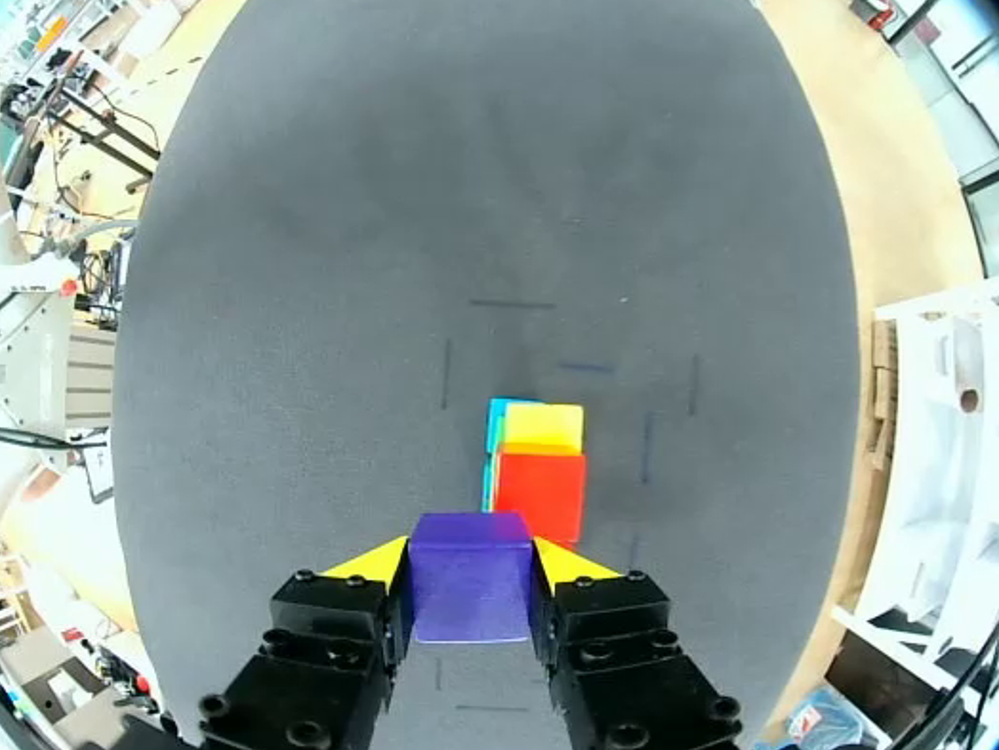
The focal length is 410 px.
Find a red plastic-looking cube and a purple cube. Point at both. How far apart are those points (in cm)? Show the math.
Red plastic-looking cube: at (538, 485), depth ~ 13.4 cm
Purple cube: at (469, 558), depth ~ 9.9 cm
Offset in the image plane ~ 2.5 cm
Depth offset = 13.4 - 9.9 = 3.5 cm
Total distance = sqrt(offset in the image plane**2 + depth offset**2) = sqrt(2.5**2 + 3.5**2) = 4.3 cm
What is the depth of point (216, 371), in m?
0.257
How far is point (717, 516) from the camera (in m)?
0.234
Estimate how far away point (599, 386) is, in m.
0.240
